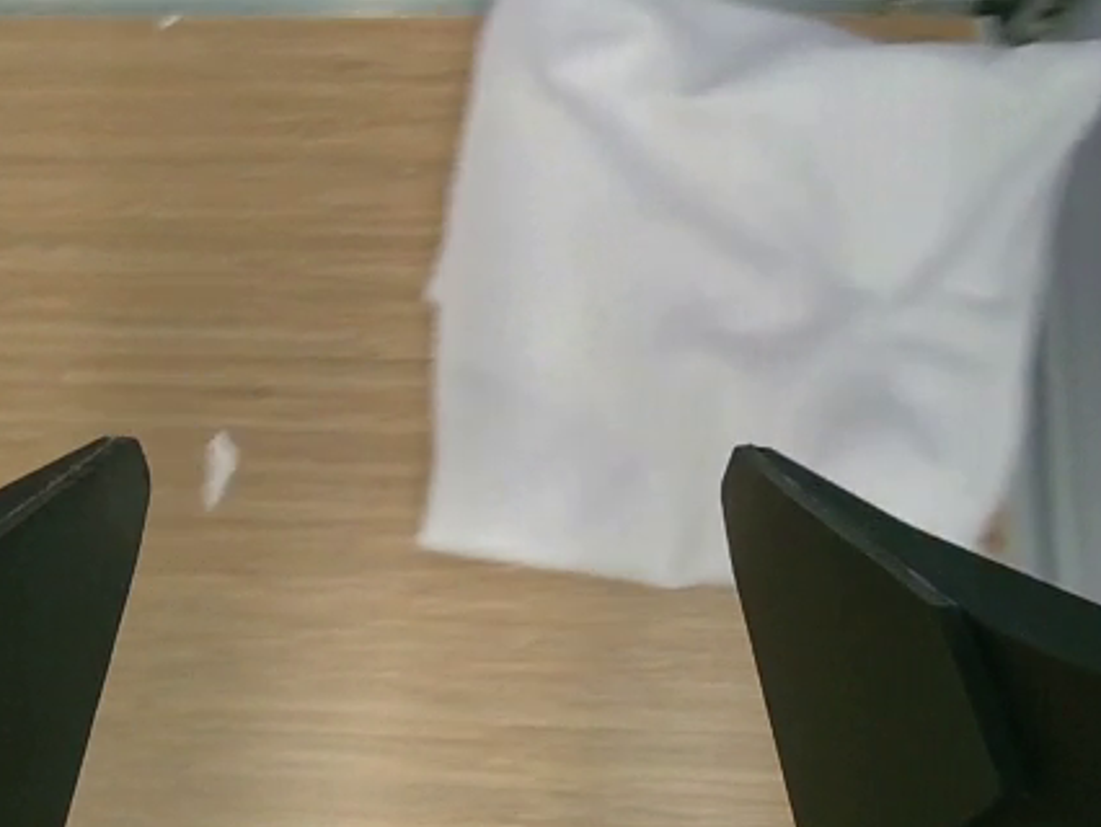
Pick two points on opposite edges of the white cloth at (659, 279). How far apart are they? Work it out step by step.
Actual span ≈ 22.1 cm
Edge pixels: (443, 248), (1032, 335)
Span in the image = √((1032 - 443)² + (335 - 248)²) = 595 px
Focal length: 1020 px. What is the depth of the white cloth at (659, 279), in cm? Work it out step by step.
Distance from the camera = focal length · actual span / span in the image = 1020 · 22.1 / 595 = 37.9 cm
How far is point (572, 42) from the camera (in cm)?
38.6
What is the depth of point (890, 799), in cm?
9.6
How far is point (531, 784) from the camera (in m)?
0.37
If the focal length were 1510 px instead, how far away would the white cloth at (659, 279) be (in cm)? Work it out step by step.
Distance from the camera = focal length · actual span / span in the image = 1510 · 22.1 / 595 = 56.1 cm
